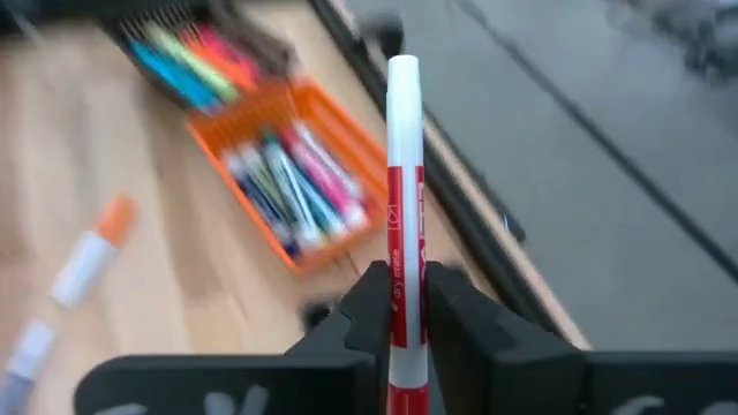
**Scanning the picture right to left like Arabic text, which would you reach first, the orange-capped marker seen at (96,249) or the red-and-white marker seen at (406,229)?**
the red-and-white marker

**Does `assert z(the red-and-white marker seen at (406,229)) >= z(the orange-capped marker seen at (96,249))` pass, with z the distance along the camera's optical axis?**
no

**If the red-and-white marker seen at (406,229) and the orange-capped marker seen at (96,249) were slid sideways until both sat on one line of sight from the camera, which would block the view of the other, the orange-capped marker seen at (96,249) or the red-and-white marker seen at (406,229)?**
the red-and-white marker

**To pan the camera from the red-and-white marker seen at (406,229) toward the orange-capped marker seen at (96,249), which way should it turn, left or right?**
left

